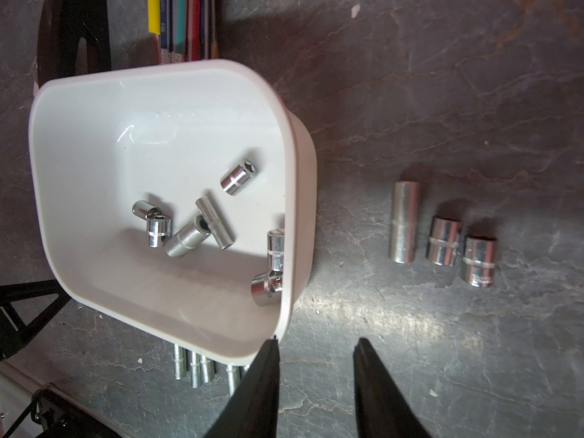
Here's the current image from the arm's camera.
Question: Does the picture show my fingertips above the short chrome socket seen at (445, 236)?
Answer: no

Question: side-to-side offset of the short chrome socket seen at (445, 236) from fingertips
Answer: 76 millimeters to the right

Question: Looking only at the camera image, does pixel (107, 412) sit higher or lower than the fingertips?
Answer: lower

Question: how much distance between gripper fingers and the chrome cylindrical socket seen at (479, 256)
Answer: about 107 millimeters

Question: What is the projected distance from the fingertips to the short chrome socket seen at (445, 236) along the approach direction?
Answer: about 62 millimeters

